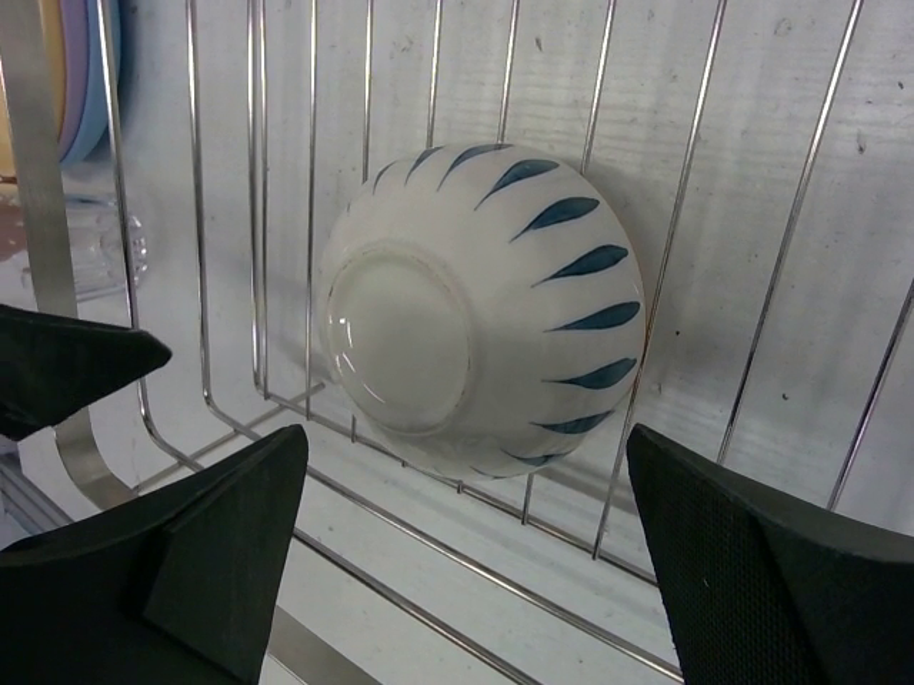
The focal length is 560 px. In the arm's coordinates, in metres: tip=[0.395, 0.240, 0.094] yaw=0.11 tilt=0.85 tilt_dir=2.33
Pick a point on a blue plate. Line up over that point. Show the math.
Blue plate: at (93, 122)
Spot straight below the gripper: (471, 414)
Offset right in the picture ~ -0.304 m
Offset up in the picture ~ 0.108 m
Picture right, in the arm's axes = (cos(yaw), sin(yaw)) = (cos(0.11), sin(0.11)) = (0.994, 0.110)
Picture up, in the arm's axes = (-sin(yaw), cos(yaw)) = (-0.110, 0.994)
Move = offset right * picture right + offset up * picture up = -0.304 * (0.994, 0.110) + 0.108 * (-0.110, 0.994) = (-0.314, 0.074) m
Target = tip + move = (0.395, 0.240) + (-0.314, 0.074) = (0.081, 0.314) m
Distance to move = sqrt((-0.314)**2 + 0.074**2) = 0.323 m
Lined up before the move (within 0.02 m)? 0.323 >= 0.02, so no
